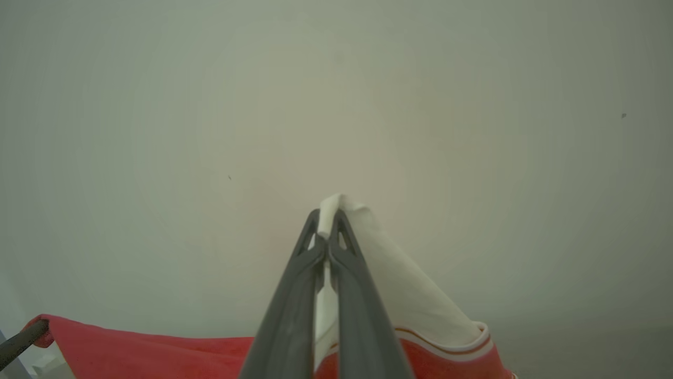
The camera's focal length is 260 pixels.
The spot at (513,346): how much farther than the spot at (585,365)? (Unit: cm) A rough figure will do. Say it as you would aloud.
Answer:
five centimetres
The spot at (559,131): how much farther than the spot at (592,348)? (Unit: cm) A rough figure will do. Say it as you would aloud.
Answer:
seven centimetres
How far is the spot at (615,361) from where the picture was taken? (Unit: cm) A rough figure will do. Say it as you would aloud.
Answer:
twenty-one centimetres
